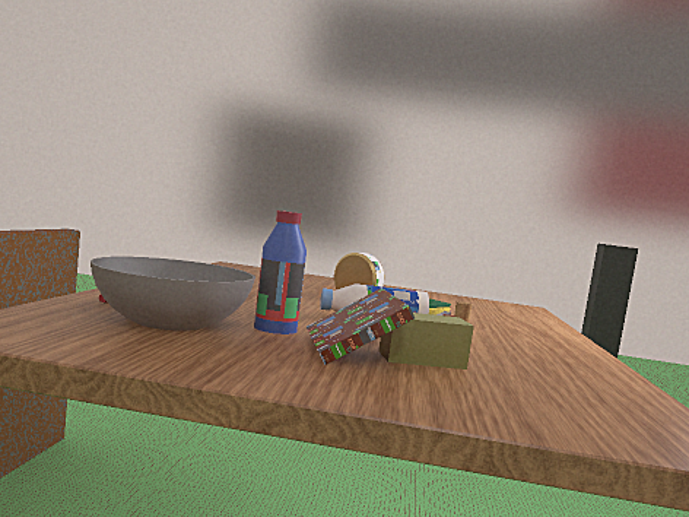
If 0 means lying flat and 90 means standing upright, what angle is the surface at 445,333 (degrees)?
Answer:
90
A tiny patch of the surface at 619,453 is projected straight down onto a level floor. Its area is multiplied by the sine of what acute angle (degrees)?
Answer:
89
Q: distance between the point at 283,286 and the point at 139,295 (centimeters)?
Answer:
17
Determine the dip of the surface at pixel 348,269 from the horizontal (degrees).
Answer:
90
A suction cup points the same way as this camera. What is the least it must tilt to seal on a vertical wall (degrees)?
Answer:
4
